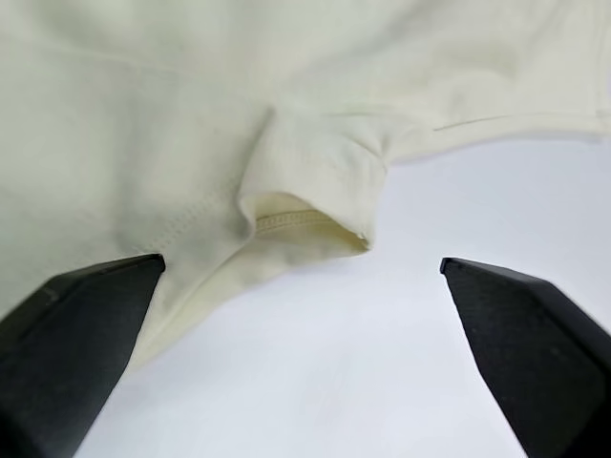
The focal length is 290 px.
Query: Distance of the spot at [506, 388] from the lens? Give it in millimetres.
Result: 69 mm
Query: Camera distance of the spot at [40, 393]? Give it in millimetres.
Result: 51 mm
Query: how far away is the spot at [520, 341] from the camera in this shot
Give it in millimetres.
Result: 65 mm
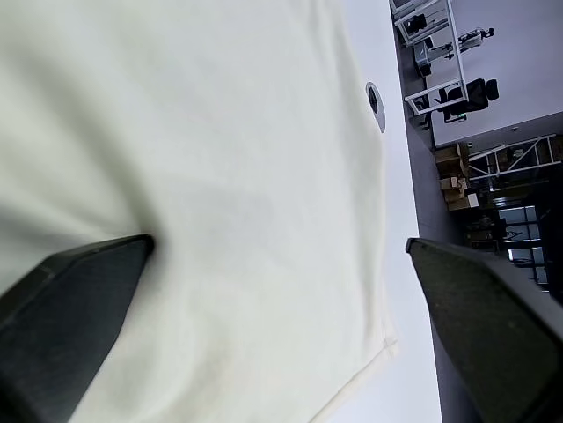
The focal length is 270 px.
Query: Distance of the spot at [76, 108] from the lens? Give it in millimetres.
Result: 79 mm
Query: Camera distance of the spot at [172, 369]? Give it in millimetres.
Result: 94 mm
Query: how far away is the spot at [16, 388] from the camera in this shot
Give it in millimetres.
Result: 49 mm
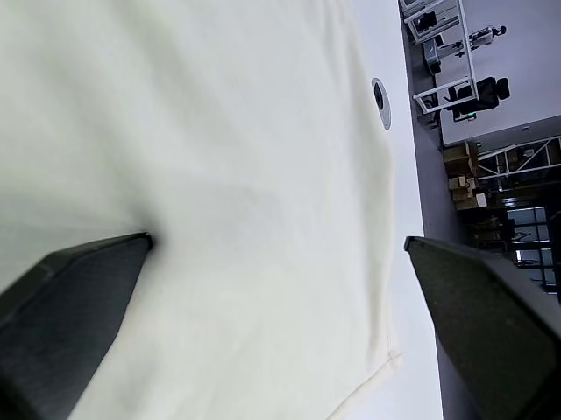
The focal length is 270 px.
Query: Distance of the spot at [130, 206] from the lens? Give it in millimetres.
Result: 88 mm
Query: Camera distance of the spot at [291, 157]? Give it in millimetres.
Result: 155 mm
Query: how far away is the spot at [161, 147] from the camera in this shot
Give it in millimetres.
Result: 94 mm
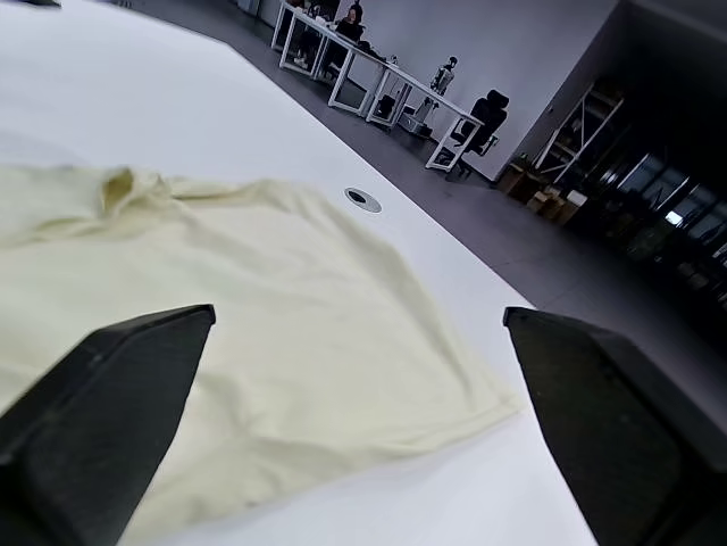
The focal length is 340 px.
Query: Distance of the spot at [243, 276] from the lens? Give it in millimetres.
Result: 259 mm
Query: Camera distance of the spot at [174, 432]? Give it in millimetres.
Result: 82 mm
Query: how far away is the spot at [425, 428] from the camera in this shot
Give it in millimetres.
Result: 224 mm
